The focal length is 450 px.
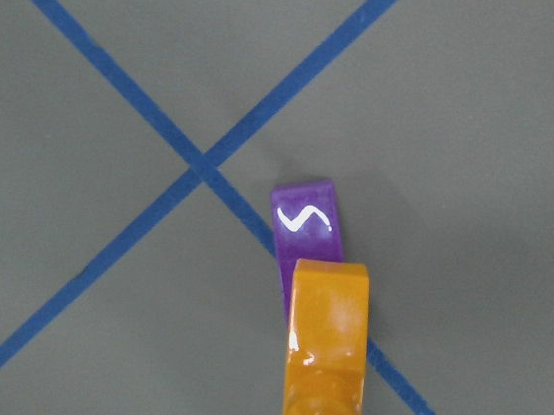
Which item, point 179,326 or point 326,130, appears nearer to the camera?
point 326,130

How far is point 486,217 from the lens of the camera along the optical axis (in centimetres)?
22.9

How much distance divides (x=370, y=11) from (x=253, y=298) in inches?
6.31

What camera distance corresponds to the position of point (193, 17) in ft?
0.742

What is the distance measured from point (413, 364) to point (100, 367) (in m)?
0.181

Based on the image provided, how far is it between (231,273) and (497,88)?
0.165m

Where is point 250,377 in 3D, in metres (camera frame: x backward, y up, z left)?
(-0.263, -0.097, 0.015)

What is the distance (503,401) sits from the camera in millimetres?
248

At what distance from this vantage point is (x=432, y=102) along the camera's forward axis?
22.1 cm

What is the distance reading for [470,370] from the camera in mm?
246

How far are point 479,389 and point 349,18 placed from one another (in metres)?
0.208

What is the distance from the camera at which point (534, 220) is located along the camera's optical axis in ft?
0.744

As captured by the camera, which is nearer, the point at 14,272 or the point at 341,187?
the point at 341,187

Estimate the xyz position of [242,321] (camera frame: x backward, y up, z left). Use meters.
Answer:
(-0.257, -0.064, 0.019)

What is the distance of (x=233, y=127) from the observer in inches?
9.25

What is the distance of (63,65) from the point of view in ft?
0.782

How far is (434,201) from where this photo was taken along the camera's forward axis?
0.231m

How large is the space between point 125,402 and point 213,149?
162 mm

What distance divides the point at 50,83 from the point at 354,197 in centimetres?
17.0

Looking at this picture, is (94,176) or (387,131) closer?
(387,131)

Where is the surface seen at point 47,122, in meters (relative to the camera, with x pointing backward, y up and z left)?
(-0.246, 0.046, 0.123)
